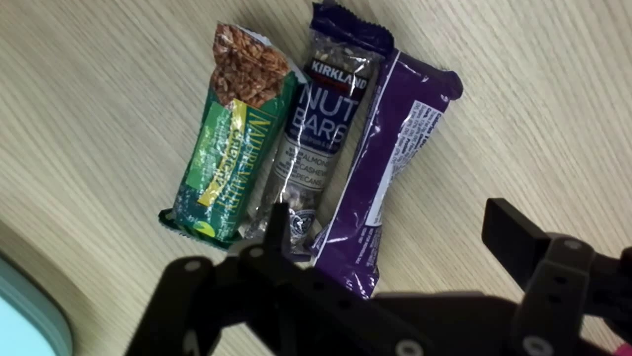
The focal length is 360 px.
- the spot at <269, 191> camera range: 0.210 m
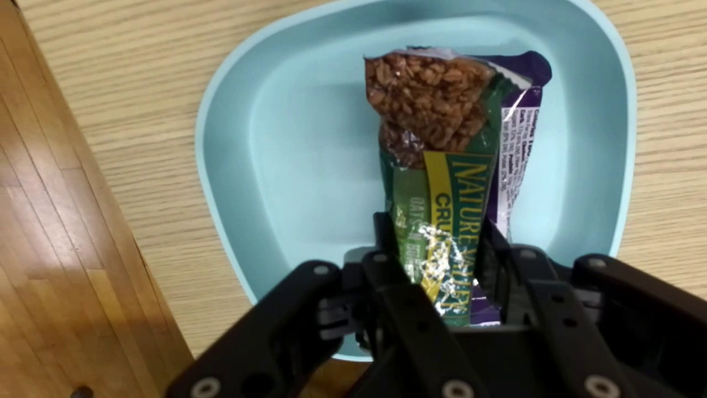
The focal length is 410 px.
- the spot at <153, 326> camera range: 1.302 m
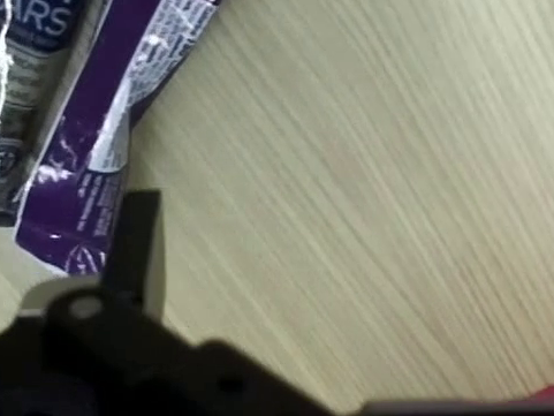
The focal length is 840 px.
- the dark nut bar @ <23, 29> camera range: 0.274 m
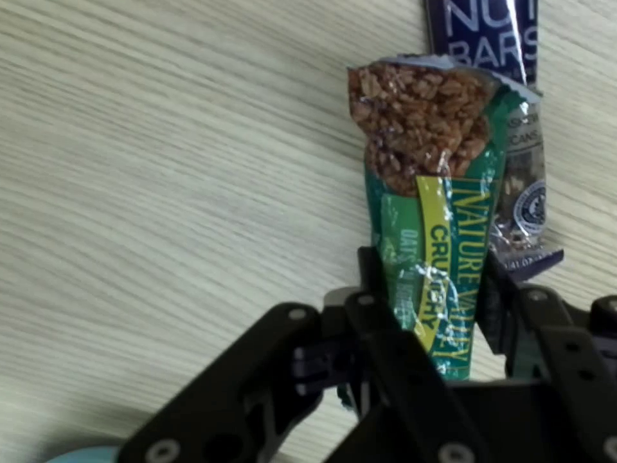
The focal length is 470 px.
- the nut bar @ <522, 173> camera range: 0.165 m
